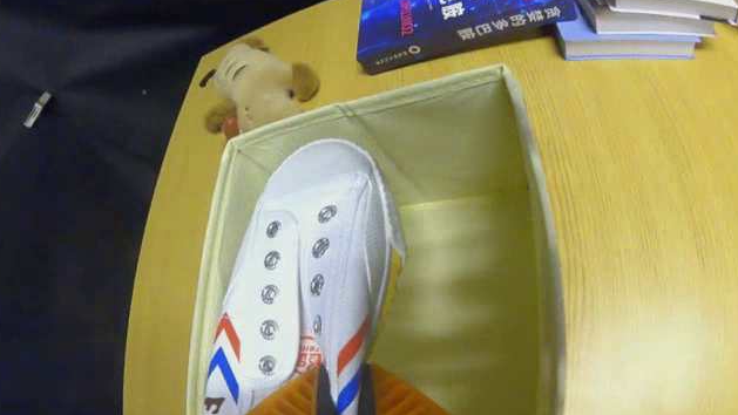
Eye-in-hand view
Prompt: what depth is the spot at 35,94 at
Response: 66 centimeters

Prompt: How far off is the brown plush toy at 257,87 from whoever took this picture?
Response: 48 centimeters

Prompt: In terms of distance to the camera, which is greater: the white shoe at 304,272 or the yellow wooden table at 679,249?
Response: the yellow wooden table

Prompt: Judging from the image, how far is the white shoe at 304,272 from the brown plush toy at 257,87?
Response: 41 centimeters

